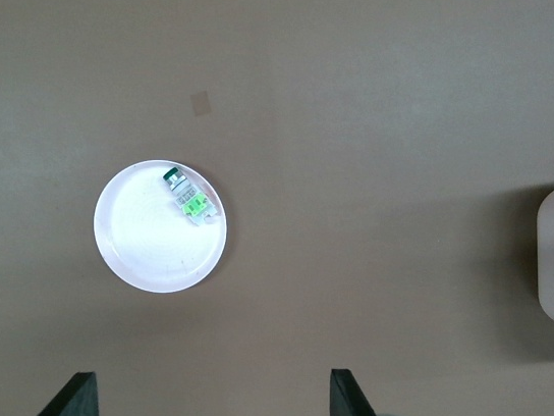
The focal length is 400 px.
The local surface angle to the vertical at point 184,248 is 89 deg.
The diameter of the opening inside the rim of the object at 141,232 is 18 cm.
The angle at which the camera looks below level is 84 deg.
